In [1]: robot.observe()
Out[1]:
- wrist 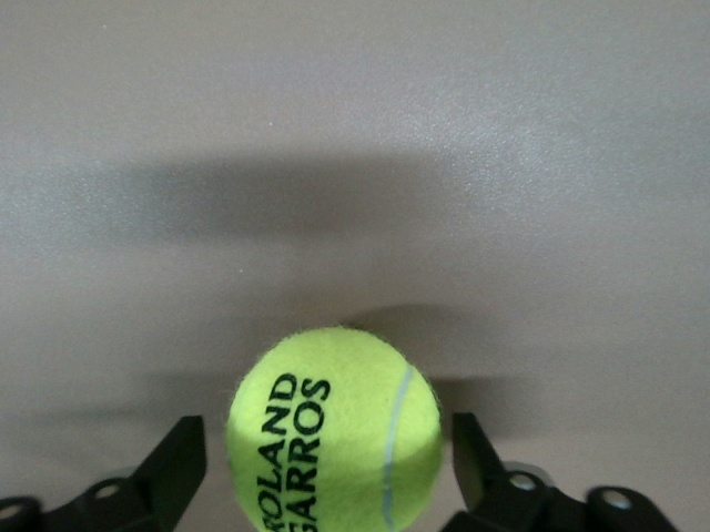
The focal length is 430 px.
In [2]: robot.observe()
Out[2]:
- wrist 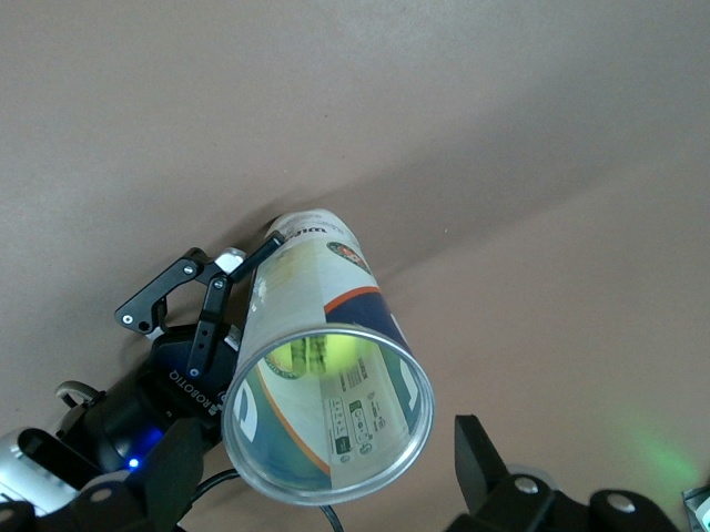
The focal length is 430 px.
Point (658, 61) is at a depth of 336mm.
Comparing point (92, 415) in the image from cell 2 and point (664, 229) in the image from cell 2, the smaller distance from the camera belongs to point (92, 415) in the image from cell 2.
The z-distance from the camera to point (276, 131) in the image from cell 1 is 150mm.
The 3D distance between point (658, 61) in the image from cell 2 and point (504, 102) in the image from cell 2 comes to 130mm.
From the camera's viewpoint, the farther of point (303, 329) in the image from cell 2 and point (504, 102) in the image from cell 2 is point (504, 102) in the image from cell 2.
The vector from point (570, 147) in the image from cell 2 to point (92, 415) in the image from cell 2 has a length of 393mm.
